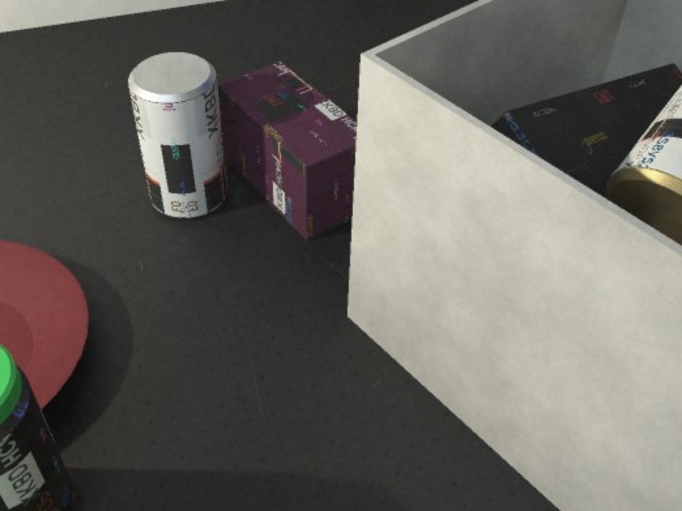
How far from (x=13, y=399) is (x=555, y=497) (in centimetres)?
31.7

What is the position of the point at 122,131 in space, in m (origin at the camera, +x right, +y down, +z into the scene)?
(-0.206, -0.117, 0.748)

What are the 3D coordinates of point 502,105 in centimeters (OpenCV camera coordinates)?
(11.1, -10.3, 56.0)

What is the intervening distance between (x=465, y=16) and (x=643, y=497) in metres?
0.28

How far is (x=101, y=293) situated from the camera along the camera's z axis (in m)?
0.60

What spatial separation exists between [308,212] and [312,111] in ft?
0.27

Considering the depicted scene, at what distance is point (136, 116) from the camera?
0.61 meters

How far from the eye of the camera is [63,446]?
0.51 m

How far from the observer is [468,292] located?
0.46m

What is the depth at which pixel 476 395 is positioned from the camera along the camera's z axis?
1.663 feet

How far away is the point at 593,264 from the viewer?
1.235 feet

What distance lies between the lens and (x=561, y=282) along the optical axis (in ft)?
1.31

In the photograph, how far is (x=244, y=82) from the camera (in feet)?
2.20

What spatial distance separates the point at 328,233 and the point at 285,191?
0.05m

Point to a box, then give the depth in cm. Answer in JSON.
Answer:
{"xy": [290, 147], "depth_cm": 61.2}
